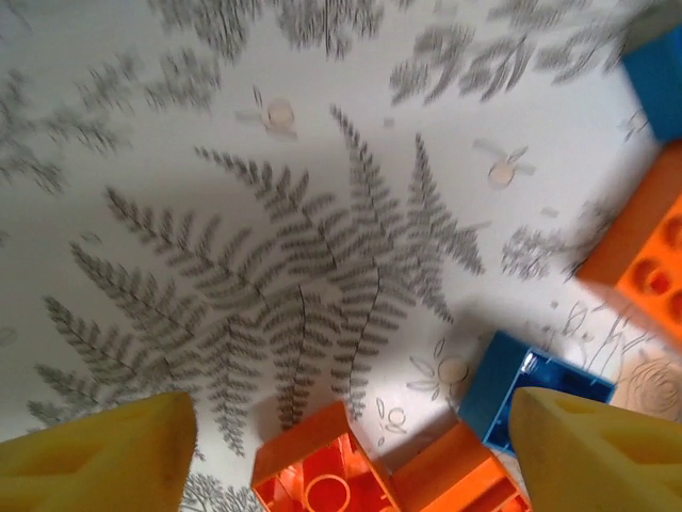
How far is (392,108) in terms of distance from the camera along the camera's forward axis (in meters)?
0.130

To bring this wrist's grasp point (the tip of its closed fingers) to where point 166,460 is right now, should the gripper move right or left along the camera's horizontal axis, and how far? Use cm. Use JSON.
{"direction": "left", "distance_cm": 3.5}

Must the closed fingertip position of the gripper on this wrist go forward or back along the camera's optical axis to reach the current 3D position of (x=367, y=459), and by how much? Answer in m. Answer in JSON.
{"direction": "forward", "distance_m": 0.020}

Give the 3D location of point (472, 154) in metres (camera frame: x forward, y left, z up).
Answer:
(0.134, -0.042, 0.033)

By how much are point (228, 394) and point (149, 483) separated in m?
0.062

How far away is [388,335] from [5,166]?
4.94 inches

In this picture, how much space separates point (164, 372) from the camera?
0.130 m

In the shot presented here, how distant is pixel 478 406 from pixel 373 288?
1.91 inches

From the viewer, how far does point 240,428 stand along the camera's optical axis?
0.134 meters

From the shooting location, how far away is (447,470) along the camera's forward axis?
12.7 cm

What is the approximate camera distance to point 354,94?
0.129 m

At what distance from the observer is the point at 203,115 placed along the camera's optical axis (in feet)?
0.408

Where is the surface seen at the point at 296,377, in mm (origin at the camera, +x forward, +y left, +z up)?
(134, 16, -39)

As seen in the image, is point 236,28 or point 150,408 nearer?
point 150,408

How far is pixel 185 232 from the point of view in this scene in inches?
4.99

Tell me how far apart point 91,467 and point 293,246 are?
0.265 feet

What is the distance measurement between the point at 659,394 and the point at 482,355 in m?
0.070

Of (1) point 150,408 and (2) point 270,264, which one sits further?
(2) point 270,264

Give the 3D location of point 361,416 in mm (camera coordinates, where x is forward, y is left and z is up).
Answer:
(138, -6, -53)

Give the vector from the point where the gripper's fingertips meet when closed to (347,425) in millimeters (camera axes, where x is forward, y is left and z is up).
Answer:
(21, 1, -12)

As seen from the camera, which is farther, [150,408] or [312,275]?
[312,275]

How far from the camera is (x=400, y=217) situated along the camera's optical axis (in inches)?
5.26

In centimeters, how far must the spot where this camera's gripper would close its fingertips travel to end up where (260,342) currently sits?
4.8

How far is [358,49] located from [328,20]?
1.2 centimetres

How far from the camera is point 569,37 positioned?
13.5 cm
